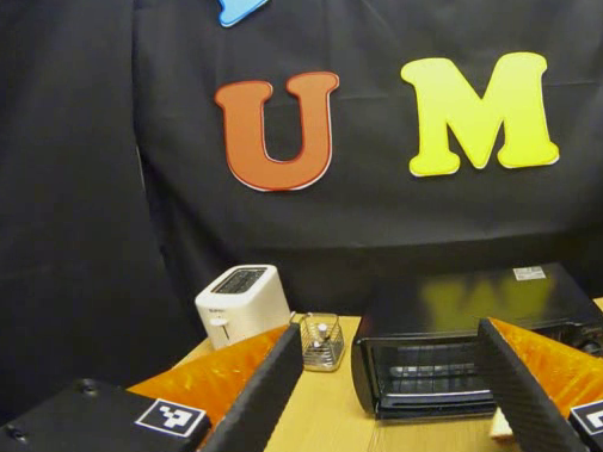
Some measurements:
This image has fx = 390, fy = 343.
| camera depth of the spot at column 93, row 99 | 0.788 metres. |
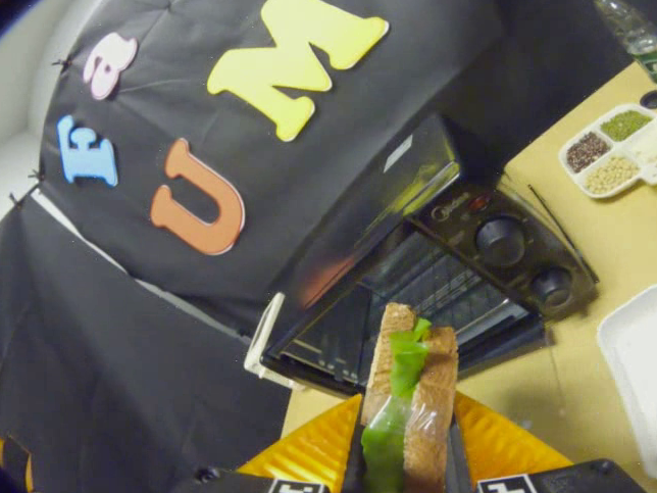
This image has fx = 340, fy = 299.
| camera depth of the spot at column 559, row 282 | 0.215 metres. |
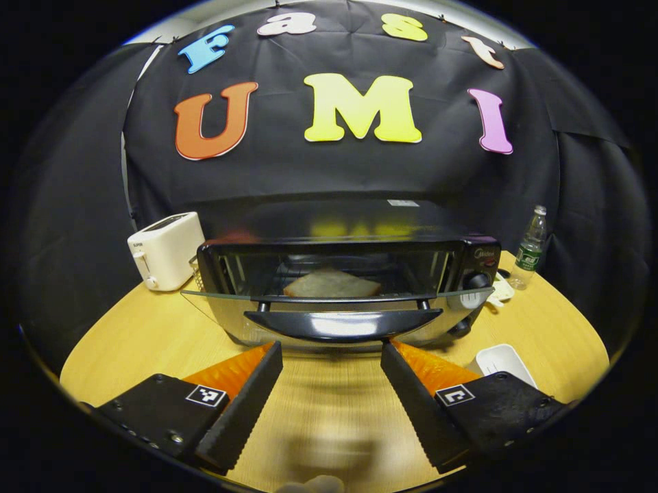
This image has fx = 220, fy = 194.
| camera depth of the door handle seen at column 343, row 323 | 0.123 metres. |
